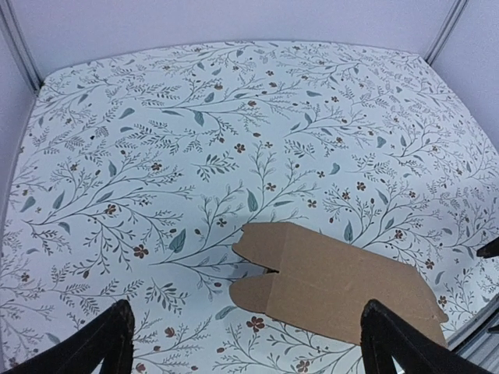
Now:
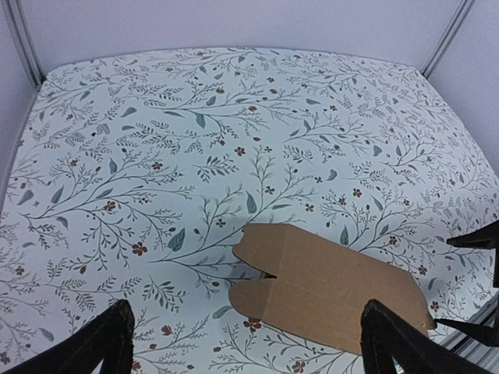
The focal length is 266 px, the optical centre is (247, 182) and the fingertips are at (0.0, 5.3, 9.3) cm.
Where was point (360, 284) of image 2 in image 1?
[365, 278]
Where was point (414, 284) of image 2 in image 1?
[421, 278]
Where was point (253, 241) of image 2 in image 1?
[254, 240]
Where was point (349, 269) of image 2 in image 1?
[353, 264]
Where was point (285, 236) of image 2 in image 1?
[286, 234]
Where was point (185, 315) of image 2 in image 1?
[188, 316]
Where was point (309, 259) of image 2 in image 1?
[311, 255]
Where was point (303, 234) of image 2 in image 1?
[305, 232]
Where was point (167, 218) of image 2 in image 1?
[167, 219]
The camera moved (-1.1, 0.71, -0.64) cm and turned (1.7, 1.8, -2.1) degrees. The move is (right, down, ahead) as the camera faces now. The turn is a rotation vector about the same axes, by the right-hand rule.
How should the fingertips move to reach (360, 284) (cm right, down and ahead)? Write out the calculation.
In image 1: (365, 278)
Lens distortion: too large to triangulate
Estimated depth ≈ 23.3 cm
Right of the camera ≈ 11.2 cm
Down from the camera ≈ 10.0 cm
From the fingertips = (right, down, depth) − fingertips = (11.2, 10.0, 23.3) − (0.0, 5.3, 9.3) = (11.2, 4.7, 14.0) cm
If I closed now, would that point be between the fingertips? no
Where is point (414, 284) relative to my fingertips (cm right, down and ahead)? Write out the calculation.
In image 1: (421, 278)
Lens distortion: too large to triangulate
Estimated depth ≈ 25.8 cm
Right of the camera ≈ 19.9 cm
Down from the camera ≈ 12.0 cm
From the fingertips = (right, down, depth) − fingertips = (19.9, 12.0, 25.8) − (0.0, 5.3, 9.3) = (19.9, 6.7, 16.5) cm
If I closed now, would that point be between the fingertips? no
